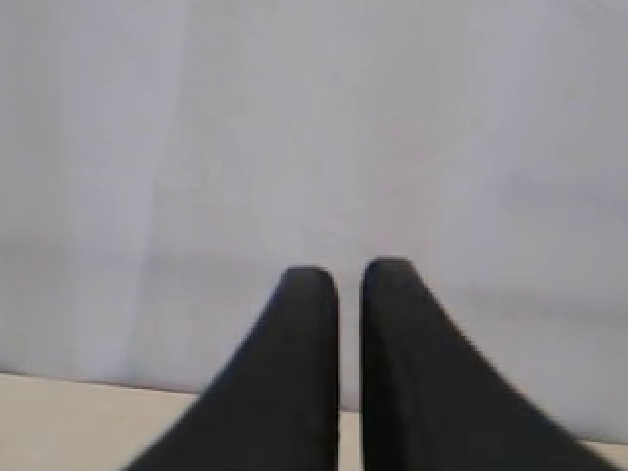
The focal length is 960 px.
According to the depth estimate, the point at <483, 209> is 77 centimeters from the camera.
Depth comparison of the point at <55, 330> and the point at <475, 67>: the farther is the point at <55, 330>.
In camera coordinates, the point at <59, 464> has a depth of 74 centimeters.
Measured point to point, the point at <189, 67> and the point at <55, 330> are 26 centimeters apart.
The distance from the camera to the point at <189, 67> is 73 centimeters.
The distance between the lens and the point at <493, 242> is 78 centimeters.
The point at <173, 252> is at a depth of 80 centimeters.
